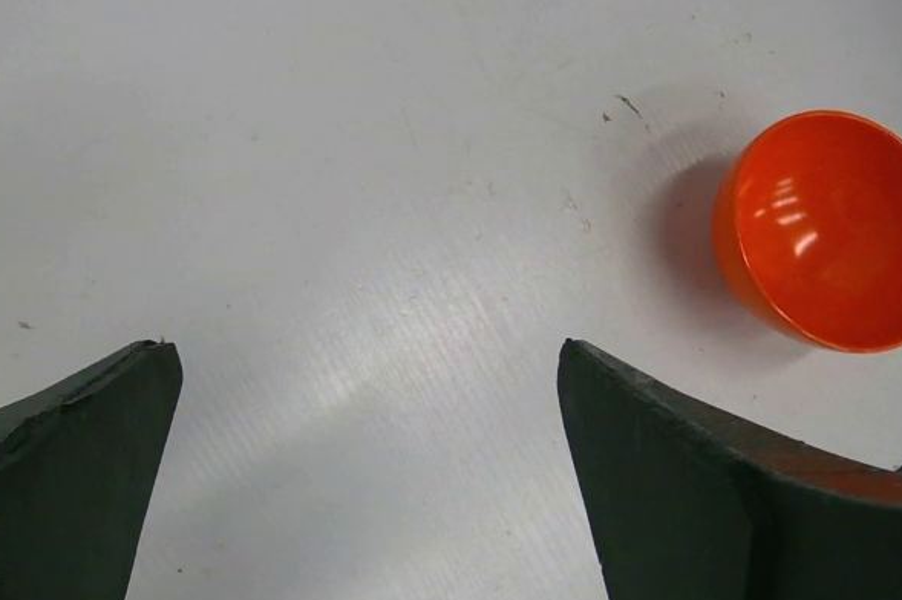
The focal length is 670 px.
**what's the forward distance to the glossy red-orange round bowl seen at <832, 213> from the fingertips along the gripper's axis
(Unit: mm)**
roughly 137 millimeters

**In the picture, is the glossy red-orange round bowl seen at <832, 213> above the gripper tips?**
yes

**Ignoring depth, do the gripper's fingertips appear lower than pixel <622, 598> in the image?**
no

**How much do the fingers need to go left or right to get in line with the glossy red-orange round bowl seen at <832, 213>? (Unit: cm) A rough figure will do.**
right by 22 centimeters

